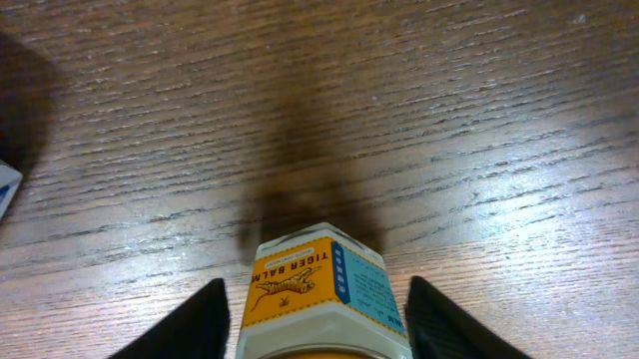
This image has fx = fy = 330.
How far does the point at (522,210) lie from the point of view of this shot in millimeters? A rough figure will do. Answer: approx. 96 mm
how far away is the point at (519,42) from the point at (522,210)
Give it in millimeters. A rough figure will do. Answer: approx. 49 mm
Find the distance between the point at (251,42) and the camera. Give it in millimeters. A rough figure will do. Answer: approx. 73 mm
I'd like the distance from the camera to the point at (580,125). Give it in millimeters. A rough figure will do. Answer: approx. 85 mm
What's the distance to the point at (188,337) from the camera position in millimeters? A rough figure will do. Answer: approx. 67 mm
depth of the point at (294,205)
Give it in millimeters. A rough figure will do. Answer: approx. 93 mm
